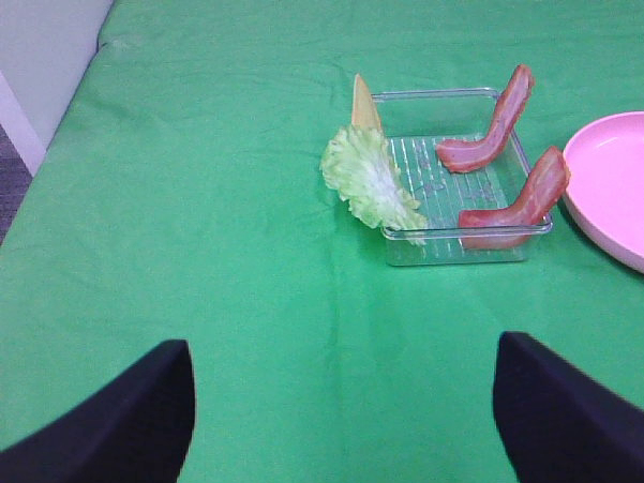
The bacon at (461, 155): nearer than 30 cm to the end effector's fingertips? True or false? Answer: false
